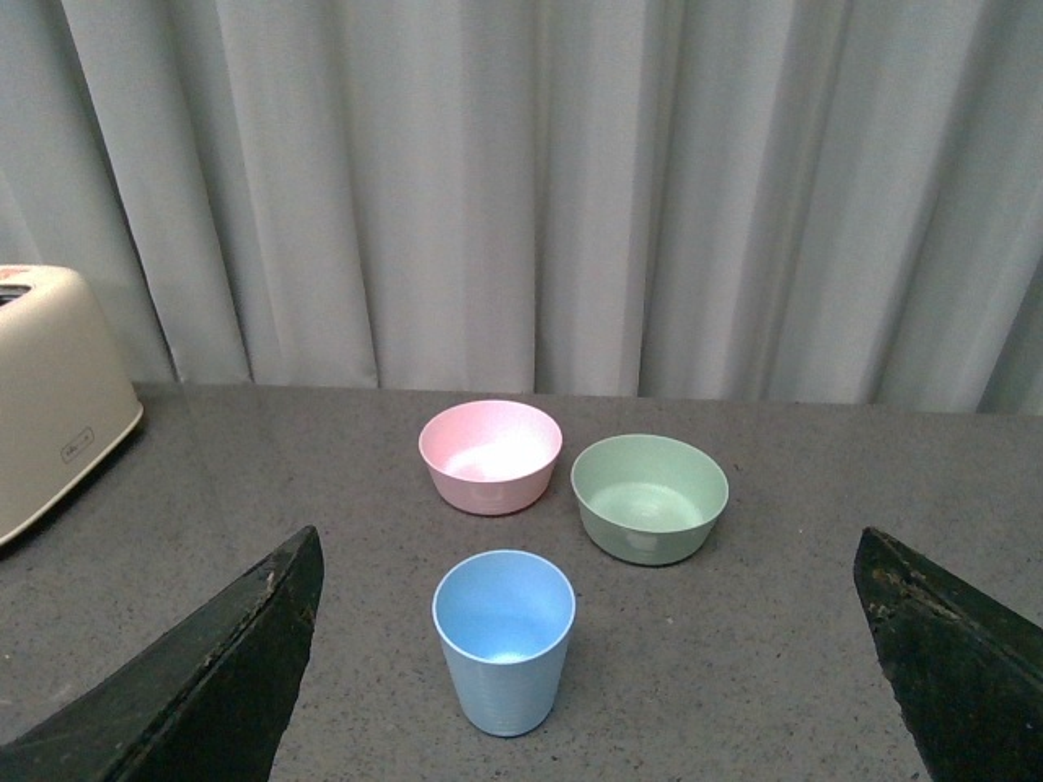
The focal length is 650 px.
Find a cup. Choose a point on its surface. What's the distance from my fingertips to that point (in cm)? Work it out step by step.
Where the fingertips would meet: pixel (573, 544), depth ≈ 10.0 cm
Cup: pixel (506, 603), depth ≈ 40.0 cm
Ahead = object depth − fingertip depth = 40.0 − 10.0 = 30.0 cm
Right of the fingertips ≈ -1.8 cm
Down from the fingertips ≈ 10.4 cm
Straight-line distance = √(ahead² + right² + down²) = √(30.0² + (-1.8)² + 10.4²) = 31.8 cm
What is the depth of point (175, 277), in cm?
65.0
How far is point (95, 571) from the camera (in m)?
0.484
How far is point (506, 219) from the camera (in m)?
0.602
